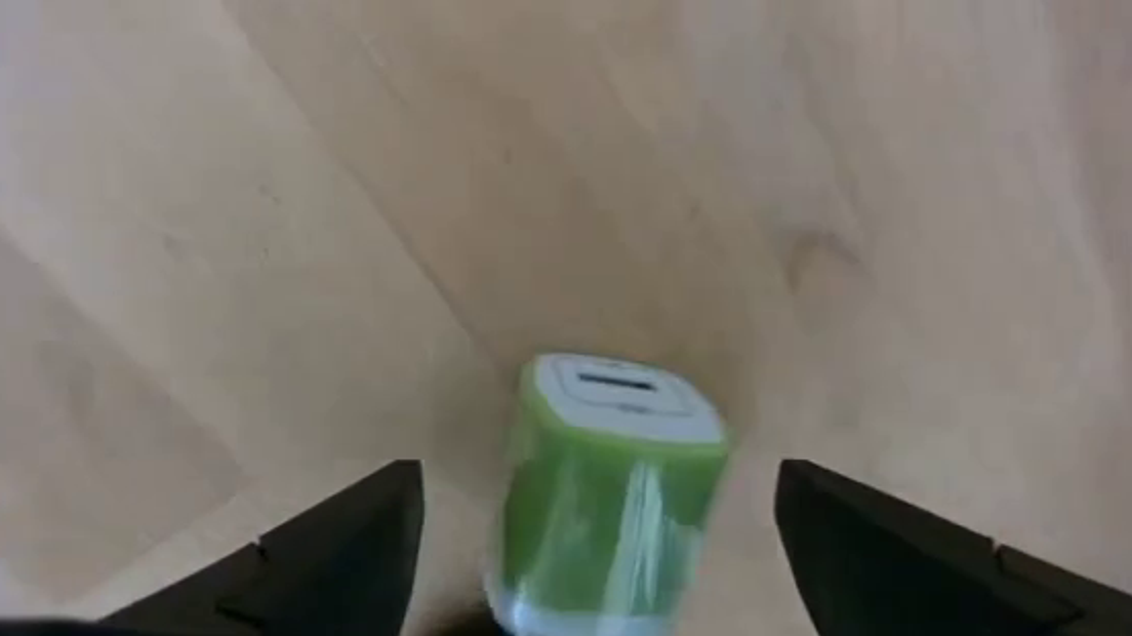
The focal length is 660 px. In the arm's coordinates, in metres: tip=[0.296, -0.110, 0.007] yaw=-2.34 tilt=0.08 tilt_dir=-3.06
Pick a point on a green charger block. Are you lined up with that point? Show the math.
Green charger block: pixel (620, 433)
Going straight down, the gripper lands at: (597, 486)
Error right in the image ~ 0.000 m
Error up in the image ~ 0.017 m
Image right, in the arm's axes = (cos(yaw), sin(yaw)) = (cos(-2.34), sin(-2.34)) = (-0.696, -0.718)
Image up, in the arm's axes = (-sin(yaw), cos(yaw)) = (0.718, -0.696)
Move = error right * image right + error up * image up = 0.000 * (-0.696, -0.718) + 0.017 * (0.718, -0.696) = (0.012, -0.012) m
New position = tip + move = (0.296, -0.110) + (0.012, -0.012) = (0.308, -0.122) m
Length of the move = sqrt(0.012**2 + (-0.012)**2) = 0.017 m
Lined up (within 0.02 m)? 0.017 < 0.02, so yes
